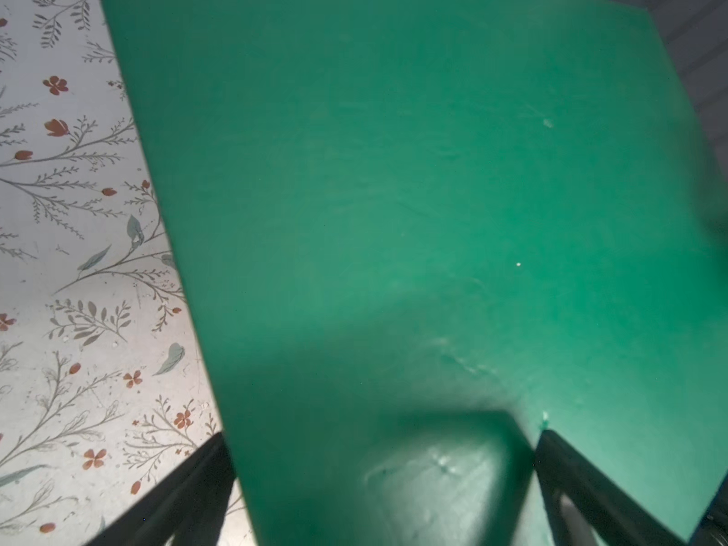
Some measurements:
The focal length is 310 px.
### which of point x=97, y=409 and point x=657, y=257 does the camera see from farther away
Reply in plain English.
Point x=97, y=409 is further away.

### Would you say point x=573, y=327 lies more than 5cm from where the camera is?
Yes

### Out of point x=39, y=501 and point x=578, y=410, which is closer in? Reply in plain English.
Point x=578, y=410 is closer to the camera.

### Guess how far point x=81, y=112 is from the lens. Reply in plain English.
Close to 28.9cm.

